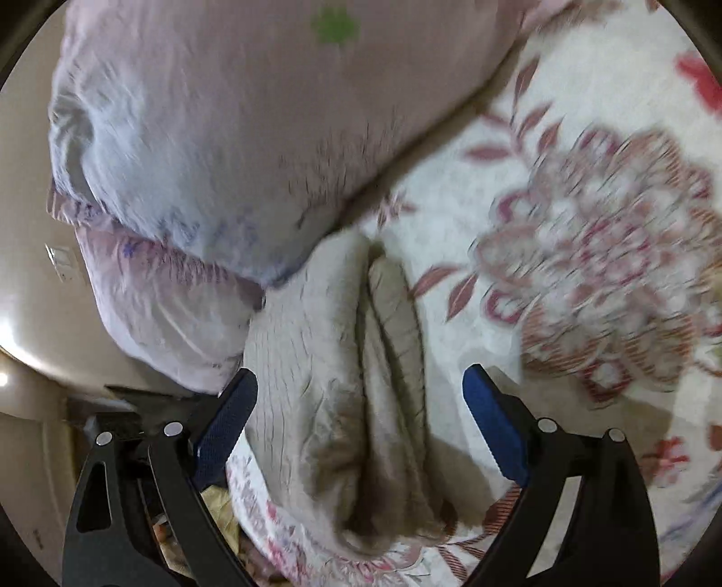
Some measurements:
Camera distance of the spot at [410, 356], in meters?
0.171 metres from the camera.
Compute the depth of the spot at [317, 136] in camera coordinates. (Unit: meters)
0.167 metres from the camera.
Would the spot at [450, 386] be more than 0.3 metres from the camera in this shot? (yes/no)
no
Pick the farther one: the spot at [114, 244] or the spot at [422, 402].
The spot at [114, 244] is further.
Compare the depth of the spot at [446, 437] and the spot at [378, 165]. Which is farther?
The more distant is the spot at [378, 165].
